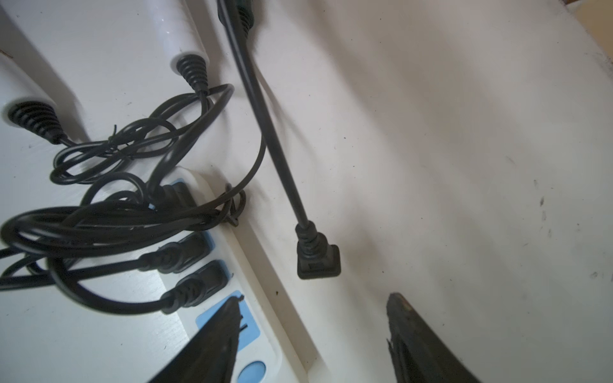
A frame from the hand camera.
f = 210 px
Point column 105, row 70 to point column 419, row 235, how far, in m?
0.329 m
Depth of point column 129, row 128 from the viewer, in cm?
18.5 cm
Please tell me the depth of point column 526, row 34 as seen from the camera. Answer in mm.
267 mm
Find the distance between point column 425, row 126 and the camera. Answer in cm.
22.7 cm
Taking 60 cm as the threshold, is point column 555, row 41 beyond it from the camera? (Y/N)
N
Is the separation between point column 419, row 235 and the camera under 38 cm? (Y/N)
Y
